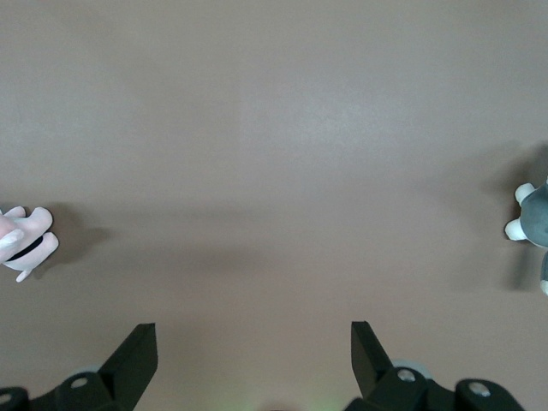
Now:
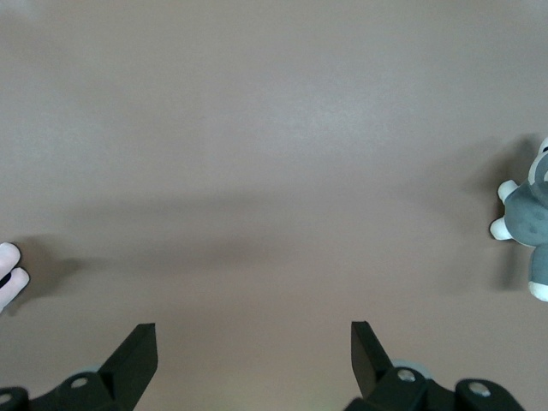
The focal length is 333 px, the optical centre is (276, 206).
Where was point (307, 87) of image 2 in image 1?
[341, 80]
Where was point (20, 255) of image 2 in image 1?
[52, 220]
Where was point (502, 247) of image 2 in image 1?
[516, 248]
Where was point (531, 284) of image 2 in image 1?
[543, 283]
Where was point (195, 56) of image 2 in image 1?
[237, 43]
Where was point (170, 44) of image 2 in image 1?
[214, 30]
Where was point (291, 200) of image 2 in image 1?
[316, 187]
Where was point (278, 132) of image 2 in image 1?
[310, 120]
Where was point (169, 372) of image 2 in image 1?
[184, 346]
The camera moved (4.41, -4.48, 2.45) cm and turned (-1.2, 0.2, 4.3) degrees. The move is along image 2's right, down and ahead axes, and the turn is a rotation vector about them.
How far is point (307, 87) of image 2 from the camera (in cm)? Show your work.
Same point in image 1: (341, 80)
Lens distortion: small
Without the rotation = (341, 80) rotated by (1.2, -0.2, -4.3) degrees = (330, 68)
Shift in x = 330 - 307 = 23 px
Pixels from centre = 330 - 276 = 54 px
Depth = (focal length * move right - pixels from centre * move ahead) / shift = (333 * 4.41 - 54 * 2.45) / 23 = (1468.53 - 132.3) / 23 = 1336.23 / 23 = 58.1 cm
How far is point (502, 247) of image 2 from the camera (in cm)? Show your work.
Same point in image 1: (516, 248)
Lens distortion: small
Without the rotation = (516, 248) rotated by (1.2, -0.2, -4.3) degrees = (516, 223)
Shift in y = 223 - 247 = -24 px
Pixels from centre = 223 - 206 = 17 px
Depth = (focal length * move down - pixels from centre * move ahead) / shift = (333 * (-4.48) - 17 * 2.45) / (-24) = (-1491.84 - 41.65) / (-24) = -1533.49 / (-24) = 63.9 cm
